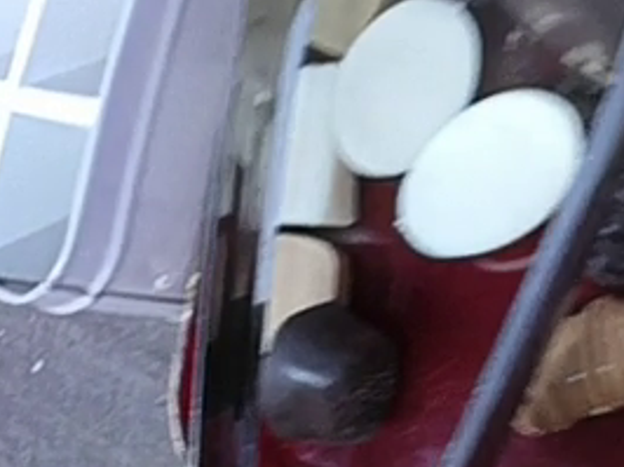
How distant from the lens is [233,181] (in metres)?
0.156

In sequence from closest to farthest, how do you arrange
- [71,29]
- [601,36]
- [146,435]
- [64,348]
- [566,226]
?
1. [566,226]
2. [601,36]
3. [71,29]
4. [146,435]
5. [64,348]

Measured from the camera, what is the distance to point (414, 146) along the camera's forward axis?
16.4cm

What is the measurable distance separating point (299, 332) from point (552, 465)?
58mm

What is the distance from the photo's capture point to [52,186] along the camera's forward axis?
0.649 ft

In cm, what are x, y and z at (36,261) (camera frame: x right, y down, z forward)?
(-7.2, 0.7, 19.8)

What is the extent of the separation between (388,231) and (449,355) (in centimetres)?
3.1

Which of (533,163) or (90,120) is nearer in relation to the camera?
(533,163)

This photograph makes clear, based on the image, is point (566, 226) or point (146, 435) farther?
point (146, 435)

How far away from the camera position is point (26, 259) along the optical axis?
19.6 cm

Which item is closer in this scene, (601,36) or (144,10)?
(601,36)

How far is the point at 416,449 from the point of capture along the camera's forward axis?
0.168m

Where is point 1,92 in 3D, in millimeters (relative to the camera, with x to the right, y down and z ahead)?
(-79, -35, 190)

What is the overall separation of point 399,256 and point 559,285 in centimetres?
6.4

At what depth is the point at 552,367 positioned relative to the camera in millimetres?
139

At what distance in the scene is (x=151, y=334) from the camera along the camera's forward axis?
219mm

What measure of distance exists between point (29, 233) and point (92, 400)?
59mm

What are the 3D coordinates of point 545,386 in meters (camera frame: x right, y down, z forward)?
(0.042, 0.028, 0.139)

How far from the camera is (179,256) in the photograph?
183 millimetres

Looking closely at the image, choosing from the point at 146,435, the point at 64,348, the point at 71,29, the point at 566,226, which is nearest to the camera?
the point at 566,226

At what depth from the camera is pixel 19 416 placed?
24.9 cm

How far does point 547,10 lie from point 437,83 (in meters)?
0.032

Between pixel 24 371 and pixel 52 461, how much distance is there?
3.1 centimetres
